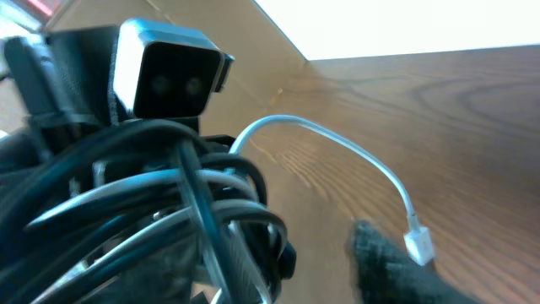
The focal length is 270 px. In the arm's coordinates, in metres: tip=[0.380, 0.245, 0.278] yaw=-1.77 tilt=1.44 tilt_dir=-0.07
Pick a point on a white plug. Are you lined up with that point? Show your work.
White plug: pixel (418, 243)
Where the gripper would land, going straight down: below the picture
Gap right in the picture ≈ -0.003 m
Gap up in the picture ≈ 0.144 m
Picture right, in the arm's axes = (cos(yaw), sin(yaw)) = (cos(-1.77), sin(-1.77)) = (-0.198, -0.980)
Picture up, in the arm's axes = (-sin(yaw), cos(yaw)) = (0.980, -0.198)
Move = gap right * picture right + gap up * picture up = -0.003 * (-0.198, -0.980) + 0.144 * (0.980, -0.198) = (0.142, -0.026) m
Target = tip + move = (0.380, 0.245) + (0.142, -0.026) = (0.522, 0.219) m
Length of the move = sqrt(0.142^2 + (-0.026)^2) = 0.144 m
Lined up (within 0.02 m)? 0.144 >= 0.02, so no
